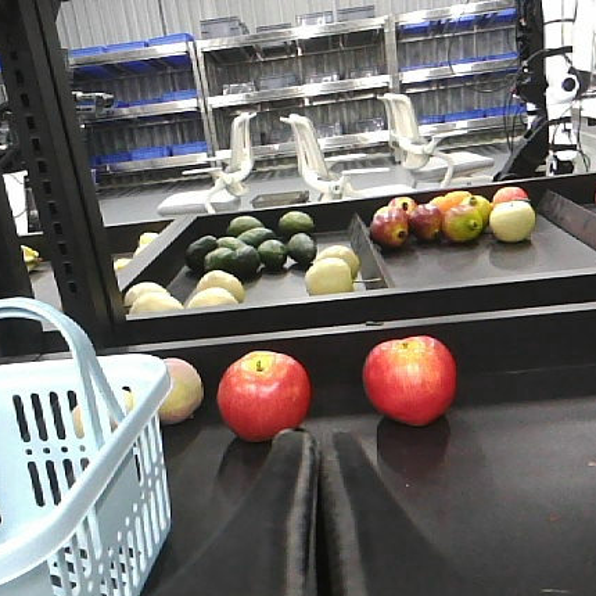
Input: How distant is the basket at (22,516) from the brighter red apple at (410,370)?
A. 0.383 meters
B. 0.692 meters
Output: A
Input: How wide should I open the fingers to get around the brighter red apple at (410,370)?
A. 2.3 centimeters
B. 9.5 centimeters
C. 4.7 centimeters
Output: B
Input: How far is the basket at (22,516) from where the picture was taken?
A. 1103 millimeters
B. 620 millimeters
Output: B
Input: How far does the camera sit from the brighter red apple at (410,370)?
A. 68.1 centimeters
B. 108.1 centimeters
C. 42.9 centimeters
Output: A
